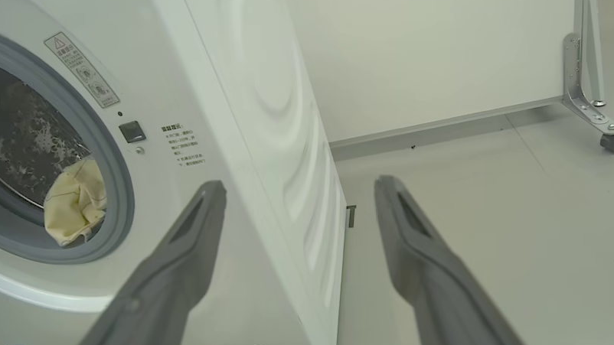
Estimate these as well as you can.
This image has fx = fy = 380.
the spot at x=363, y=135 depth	103 cm
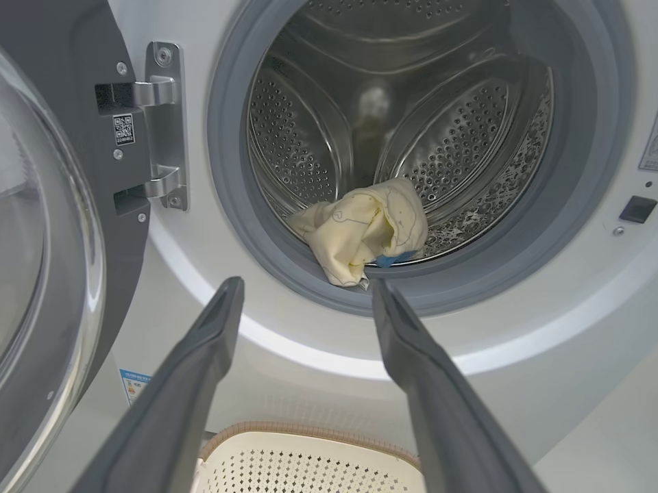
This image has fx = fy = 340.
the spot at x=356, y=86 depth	52 cm
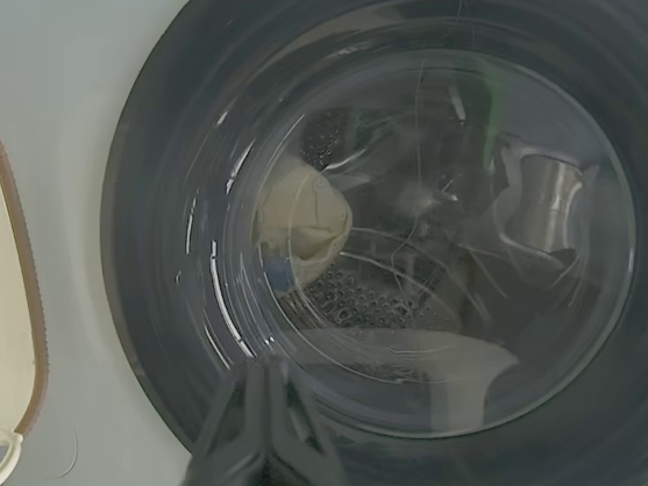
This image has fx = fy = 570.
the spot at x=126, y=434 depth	52 cm
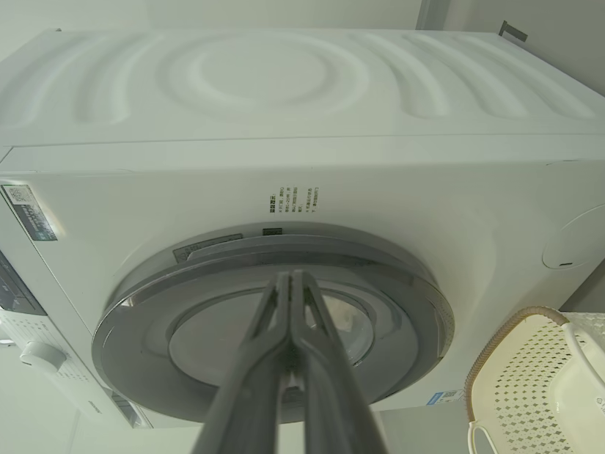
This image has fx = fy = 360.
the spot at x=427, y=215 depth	37 cm
